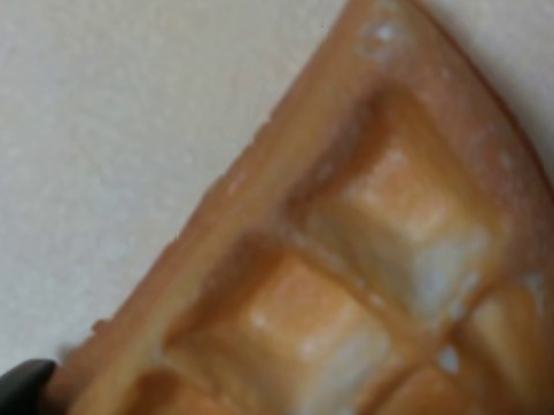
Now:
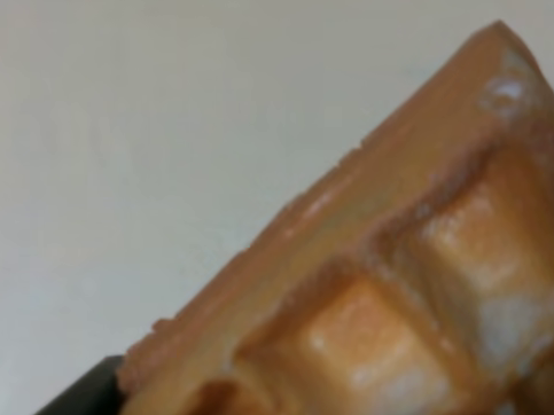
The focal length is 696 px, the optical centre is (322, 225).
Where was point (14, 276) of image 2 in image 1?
out of view
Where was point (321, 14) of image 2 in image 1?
out of view
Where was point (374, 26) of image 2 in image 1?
out of view
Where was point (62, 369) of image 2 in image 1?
out of view
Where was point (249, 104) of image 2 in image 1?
out of view
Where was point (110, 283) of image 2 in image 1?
out of view
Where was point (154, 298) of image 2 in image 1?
out of view
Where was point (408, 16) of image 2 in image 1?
out of view
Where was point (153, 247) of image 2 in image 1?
out of view
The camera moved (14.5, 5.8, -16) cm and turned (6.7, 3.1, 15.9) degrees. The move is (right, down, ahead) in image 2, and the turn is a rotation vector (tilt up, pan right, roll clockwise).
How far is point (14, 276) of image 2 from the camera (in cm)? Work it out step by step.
Same point in image 1: out of view, so can't triangulate
Estimated depth ≈ 29.3 cm
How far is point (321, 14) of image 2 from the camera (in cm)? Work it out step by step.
Same point in image 1: out of view, so can't triangulate
Estimated depth ≈ 28.2 cm
